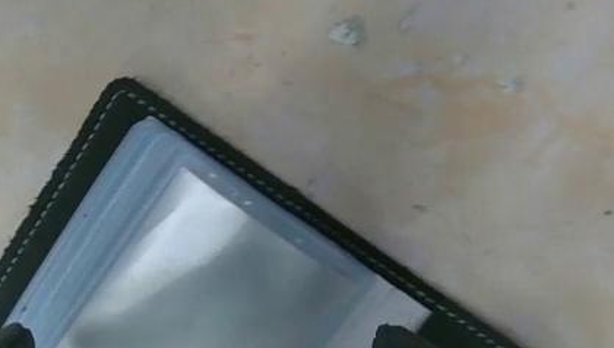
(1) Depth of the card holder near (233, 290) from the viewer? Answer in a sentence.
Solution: The depth is 158 mm.
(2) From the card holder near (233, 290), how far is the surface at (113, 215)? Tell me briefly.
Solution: ~36 mm
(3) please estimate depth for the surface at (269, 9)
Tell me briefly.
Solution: 164 mm or so.
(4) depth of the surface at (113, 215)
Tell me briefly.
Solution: Looks like 153 mm.
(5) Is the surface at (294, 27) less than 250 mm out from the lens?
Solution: yes
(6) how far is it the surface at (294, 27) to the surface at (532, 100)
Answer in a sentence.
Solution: I get 63 mm.
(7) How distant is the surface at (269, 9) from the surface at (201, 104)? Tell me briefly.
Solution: Straight line: 29 mm.
